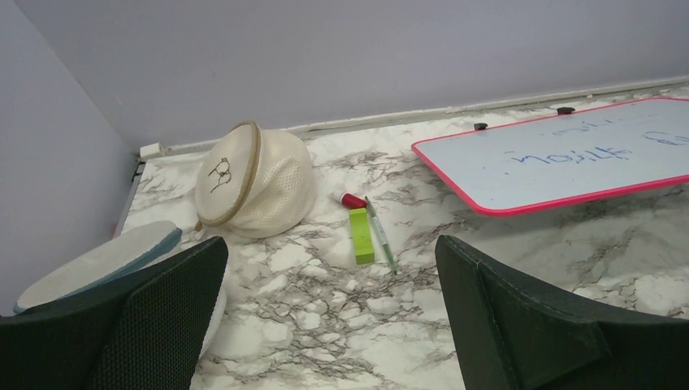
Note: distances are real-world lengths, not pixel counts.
Straight-line distance, the spot at pixel (x=161, y=323) to the spot at pixel (x=93, y=138)?
The spot at pixel (x=93, y=138) lies at a distance from the spot at pixel (x=161, y=323) of about 617 millimetres.

Distance from camera to the spot at pixel (x=454, y=360): does it exceed 170 millimetres?
Yes.

Give the 3D distance separating the spot at pixel (x=556, y=215) and the spot at pixel (x=454, y=360).
Taking depth into account, the spot at pixel (x=556, y=215) and the spot at pixel (x=454, y=360) are 260 millimetres apart.

For this image, determine the depth of the spot at pixel (x=322, y=231).
Along the camera's viewing axis, the spot at pixel (x=322, y=231) is 511 millimetres out.

What's the distance to the spot at pixel (x=93, y=138) from the camera position?
The depth of the spot at pixel (x=93, y=138) is 573 millimetres.

Find the depth of the spot at pixel (x=161, y=323).
From where the picture was taken, the spot at pixel (x=161, y=323) is about 96 millimetres away.

What's the as-the-crow-flies distance from the spot at pixel (x=202, y=292) to the spot at pixel (x=322, y=231)?
A straight line from the spot at pixel (x=202, y=292) to the spot at pixel (x=322, y=231) would be 389 millimetres long.

